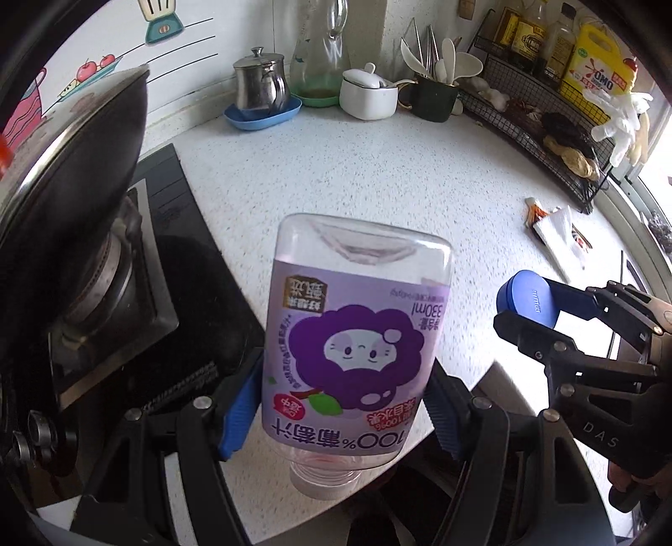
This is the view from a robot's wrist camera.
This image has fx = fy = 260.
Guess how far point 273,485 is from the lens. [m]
0.139 m
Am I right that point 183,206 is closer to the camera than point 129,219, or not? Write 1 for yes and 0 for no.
0
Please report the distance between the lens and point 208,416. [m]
0.067 m
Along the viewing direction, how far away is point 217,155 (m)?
0.302 m
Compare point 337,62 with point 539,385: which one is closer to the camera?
point 539,385
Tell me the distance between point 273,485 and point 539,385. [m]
0.247 m
